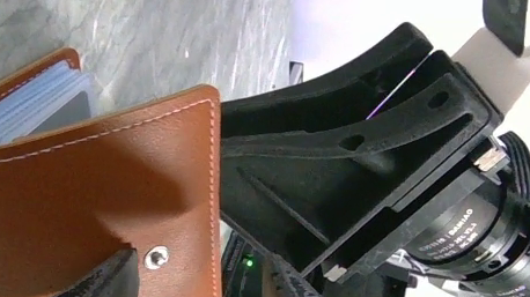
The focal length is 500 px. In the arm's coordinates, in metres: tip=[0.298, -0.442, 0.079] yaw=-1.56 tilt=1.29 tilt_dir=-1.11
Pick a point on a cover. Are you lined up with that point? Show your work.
Cover: pixel (67, 200)
Going straight down, the gripper lands at: (20, 226)
Offset right in the image ~ -0.017 m (measured in the arm's xy plane; from this camera angle, the point appears right of the landing spot)
Offset up in the image ~ 0.023 m
Image right, in the arm's axes = (cos(yaw), sin(yaw)) = (cos(-1.56), sin(-1.56)) = (0.011, -1.000)
Image up, in the arm's axes = (-sin(yaw), cos(yaw)) = (1.000, 0.011)
Move = offset right * image right + offset up * image up = -0.017 * (0.011, -1.000) + 0.023 * (1.000, 0.011) = (0.023, 0.017) m
New position = tip + move = (0.298, -0.442) + (0.023, 0.017) = (0.321, -0.425) m
Distance to move = sqrt(0.023**2 + 0.017**2) = 0.029 m
Lined up (within 0.02 m)? 0.029 >= 0.02, so no
